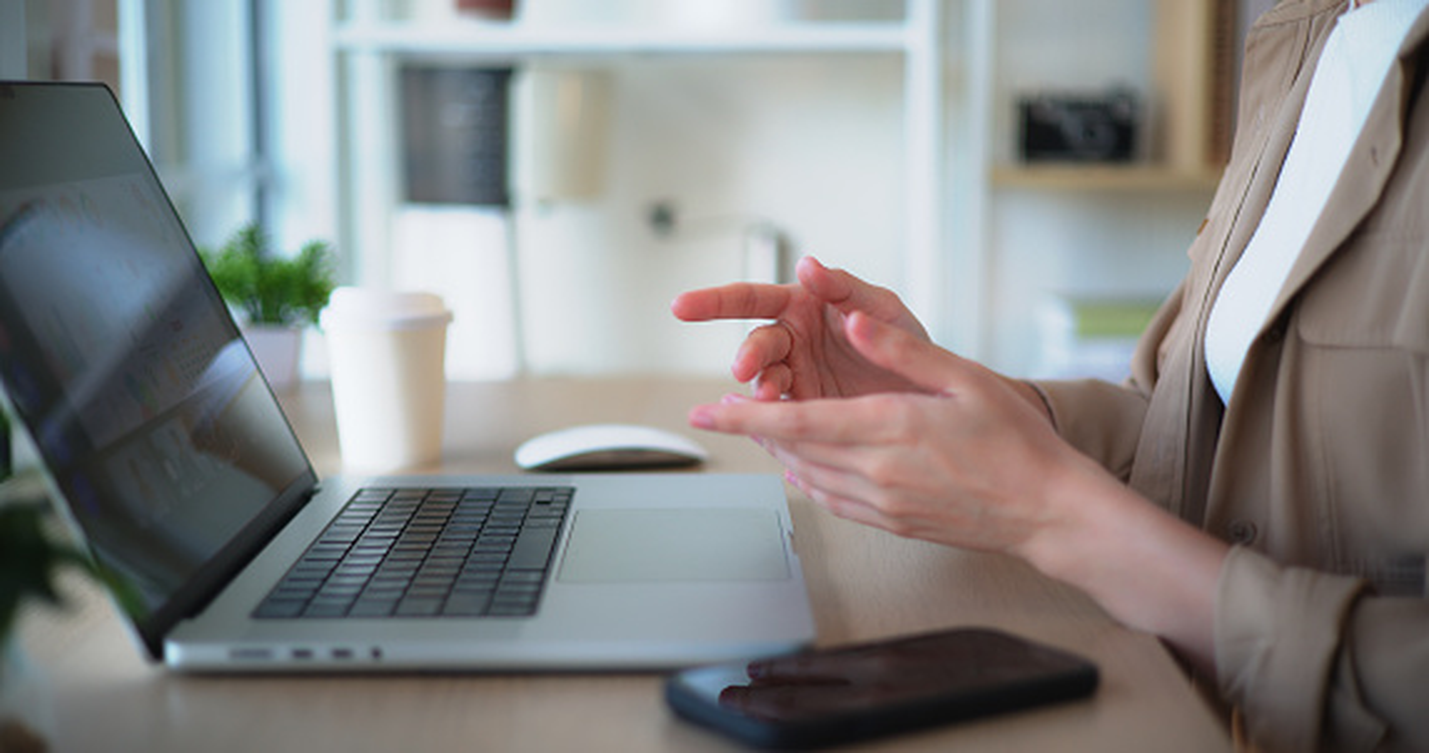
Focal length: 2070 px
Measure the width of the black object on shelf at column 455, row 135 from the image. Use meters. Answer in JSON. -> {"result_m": 0.17}
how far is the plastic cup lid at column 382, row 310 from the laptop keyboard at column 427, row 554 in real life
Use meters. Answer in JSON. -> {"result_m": 0.28}
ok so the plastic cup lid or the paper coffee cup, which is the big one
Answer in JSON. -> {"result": "paper coffee cup"}
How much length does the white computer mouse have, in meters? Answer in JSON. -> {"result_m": 0.11}
